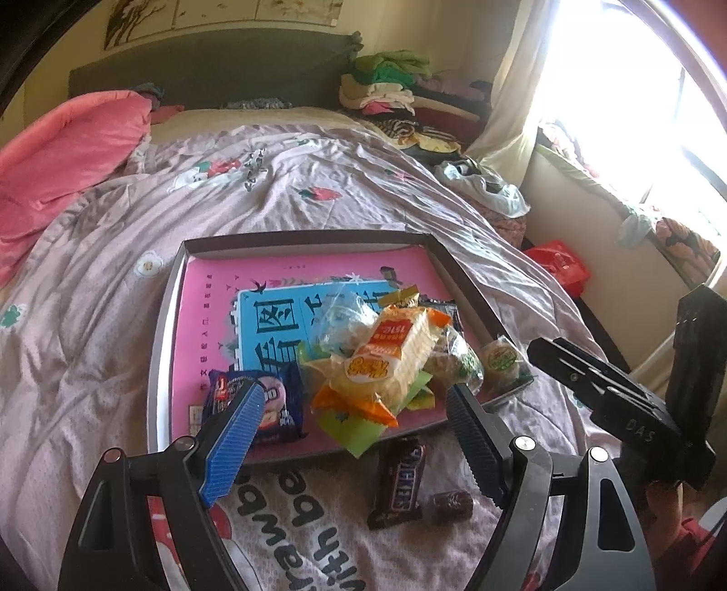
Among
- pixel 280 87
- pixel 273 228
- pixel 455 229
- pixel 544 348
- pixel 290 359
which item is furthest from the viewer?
pixel 280 87

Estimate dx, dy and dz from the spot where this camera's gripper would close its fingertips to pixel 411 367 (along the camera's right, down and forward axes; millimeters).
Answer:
(33, -1, 36)

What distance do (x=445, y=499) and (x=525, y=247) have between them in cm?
171.3

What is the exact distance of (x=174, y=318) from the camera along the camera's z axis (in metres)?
0.213

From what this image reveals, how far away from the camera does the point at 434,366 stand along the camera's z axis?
0.204 metres

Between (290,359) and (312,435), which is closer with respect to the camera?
(312,435)

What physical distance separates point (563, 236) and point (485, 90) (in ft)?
3.608

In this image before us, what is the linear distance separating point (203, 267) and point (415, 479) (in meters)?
0.275

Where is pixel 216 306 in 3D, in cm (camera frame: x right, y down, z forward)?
(-13.2, -0.5, 23.9)

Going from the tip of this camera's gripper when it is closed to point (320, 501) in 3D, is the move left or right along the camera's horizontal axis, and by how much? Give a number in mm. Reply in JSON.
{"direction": "left", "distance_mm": 25}

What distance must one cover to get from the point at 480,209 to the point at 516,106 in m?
0.805

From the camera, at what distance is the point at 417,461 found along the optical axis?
0.504ft

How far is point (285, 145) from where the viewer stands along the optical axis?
58.8 cm

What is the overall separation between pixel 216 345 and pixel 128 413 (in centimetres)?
9.6

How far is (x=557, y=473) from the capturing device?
2.26 inches

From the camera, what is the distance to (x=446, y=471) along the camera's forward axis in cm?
18.5

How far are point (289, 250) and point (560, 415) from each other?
353 millimetres

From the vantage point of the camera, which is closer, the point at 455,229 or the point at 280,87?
the point at 455,229

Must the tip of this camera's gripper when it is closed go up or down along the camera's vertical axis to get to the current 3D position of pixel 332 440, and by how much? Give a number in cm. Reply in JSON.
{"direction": "down", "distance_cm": 4.9}

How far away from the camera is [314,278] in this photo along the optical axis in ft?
0.950

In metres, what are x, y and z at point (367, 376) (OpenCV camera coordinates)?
(0.005, 0.037, 0.158)

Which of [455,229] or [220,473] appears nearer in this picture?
[220,473]

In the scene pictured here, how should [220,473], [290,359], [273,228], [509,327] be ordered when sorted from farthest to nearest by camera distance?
[273,228] → [509,327] → [290,359] → [220,473]

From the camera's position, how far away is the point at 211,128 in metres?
0.701

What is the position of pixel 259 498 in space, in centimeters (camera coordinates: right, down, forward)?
(-6.6, 12.4, 14.7)

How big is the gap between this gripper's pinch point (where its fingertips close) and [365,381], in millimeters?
26

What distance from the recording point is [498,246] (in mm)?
425
